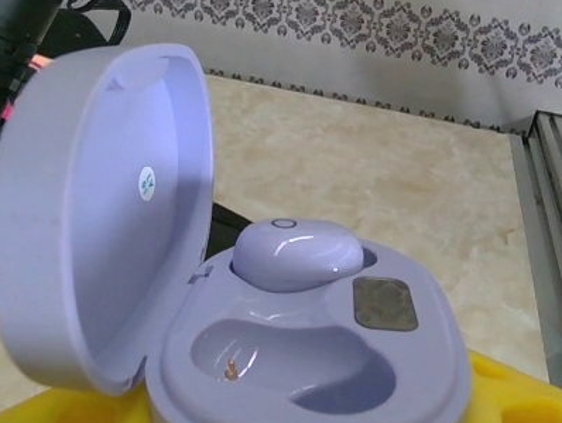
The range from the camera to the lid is 75 millimetres.
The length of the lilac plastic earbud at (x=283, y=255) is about 21 millimetres.
